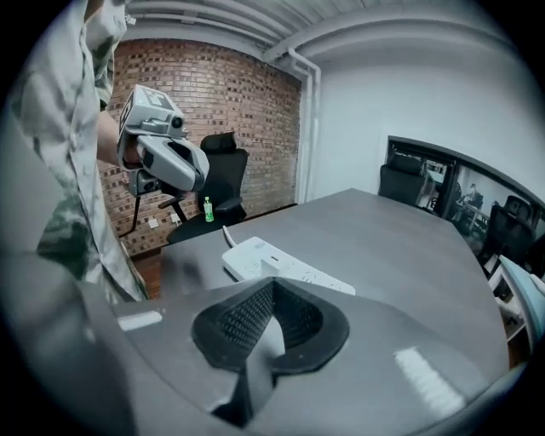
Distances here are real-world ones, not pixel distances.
d(the point at 168,277, the point at 305,266) - 23.9cm
camera-to-point at 340,256 distance - 24.7cm
camera proximity the point at 327,238 vs the point at 155,223 - The point at 327,238
distant one of the point at 305,266, the point at 251,118 - The point at 251,118
